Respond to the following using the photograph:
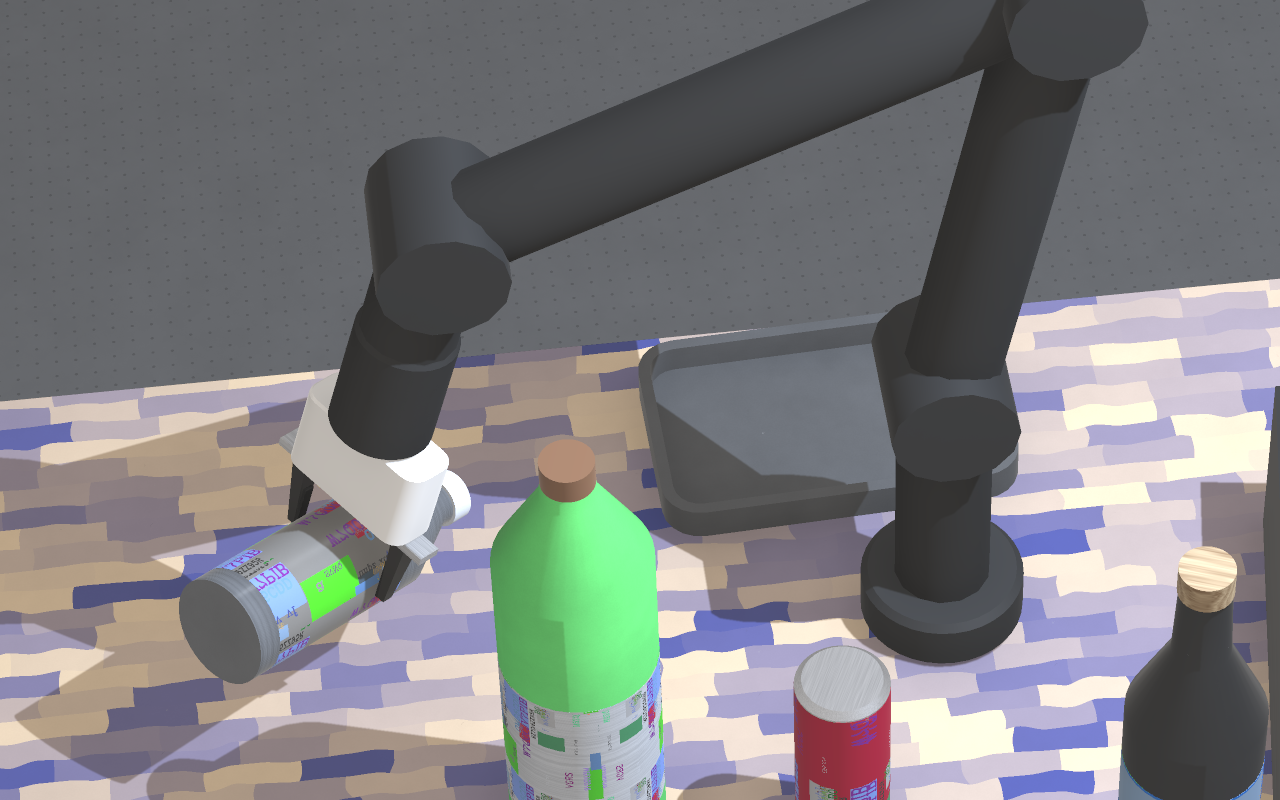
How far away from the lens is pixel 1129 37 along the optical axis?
2.651 m

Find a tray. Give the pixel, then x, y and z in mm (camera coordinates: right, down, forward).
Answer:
(772, 427), at (80, 17, 3129)

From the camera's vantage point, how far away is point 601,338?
4015 mm

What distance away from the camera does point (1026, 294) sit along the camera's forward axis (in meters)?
4.032

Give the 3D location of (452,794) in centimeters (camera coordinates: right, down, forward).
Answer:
(-10.6, 22.4, 295.8)

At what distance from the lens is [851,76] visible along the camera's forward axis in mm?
2678

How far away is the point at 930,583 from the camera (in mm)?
2983

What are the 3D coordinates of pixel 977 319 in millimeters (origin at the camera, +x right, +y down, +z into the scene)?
(182, -44, 2816)

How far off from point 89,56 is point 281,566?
1.423 meters

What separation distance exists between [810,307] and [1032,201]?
1.280 metres

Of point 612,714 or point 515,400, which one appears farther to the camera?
point 515,400

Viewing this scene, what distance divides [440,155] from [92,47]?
5.008 ft

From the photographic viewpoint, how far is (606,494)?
8.984 ft

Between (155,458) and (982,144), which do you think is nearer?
(982,144)

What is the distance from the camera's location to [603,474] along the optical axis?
122.55 inches

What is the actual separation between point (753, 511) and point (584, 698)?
12.23 inches

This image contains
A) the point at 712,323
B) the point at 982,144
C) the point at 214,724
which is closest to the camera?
the point at 982,144

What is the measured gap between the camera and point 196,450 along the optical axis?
10.286 ft
